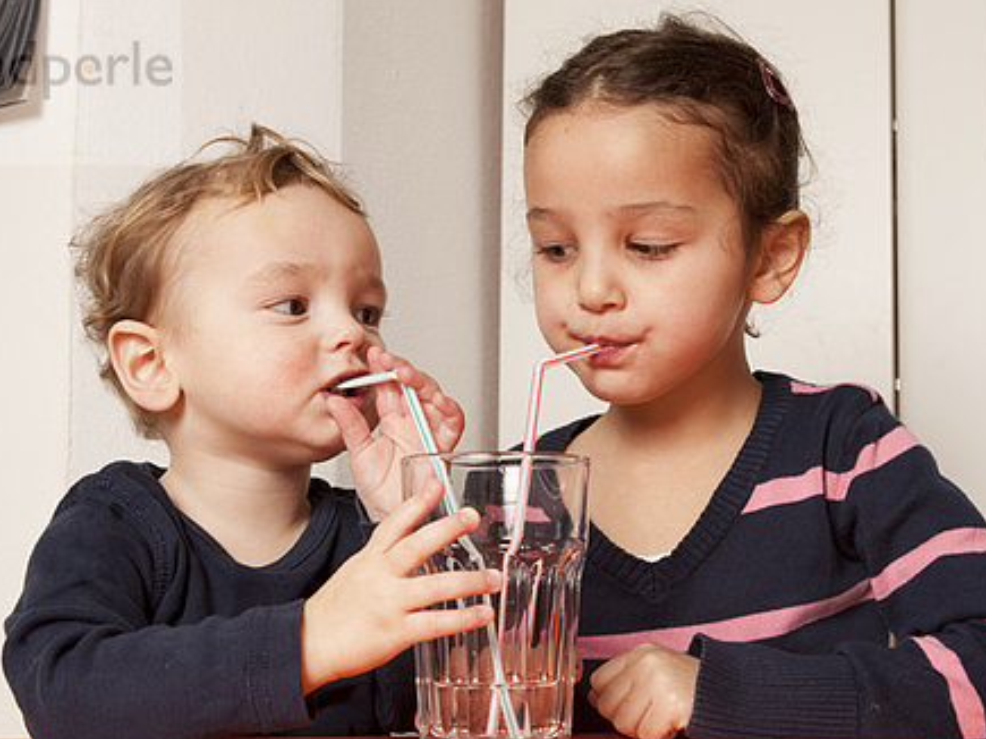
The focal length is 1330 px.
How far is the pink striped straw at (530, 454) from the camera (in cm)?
69.7
